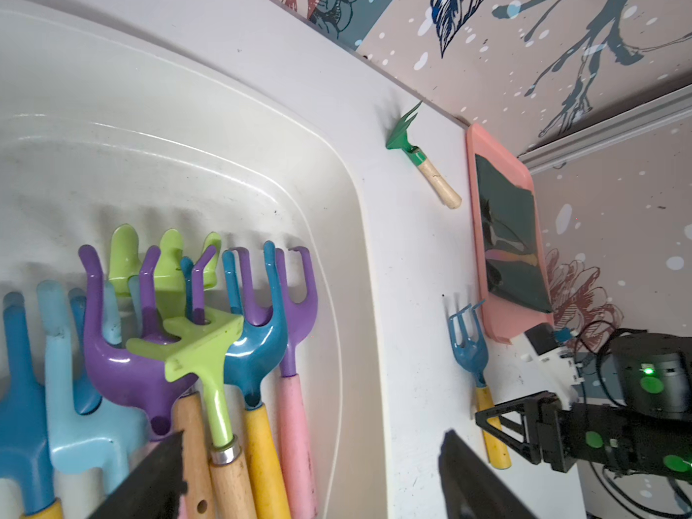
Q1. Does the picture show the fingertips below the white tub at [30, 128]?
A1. Yes.

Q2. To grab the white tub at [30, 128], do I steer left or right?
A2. Left.

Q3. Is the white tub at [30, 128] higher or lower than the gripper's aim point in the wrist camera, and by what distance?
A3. 6.2 cm up.

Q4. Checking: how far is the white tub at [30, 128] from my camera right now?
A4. Around 20.8 cm.

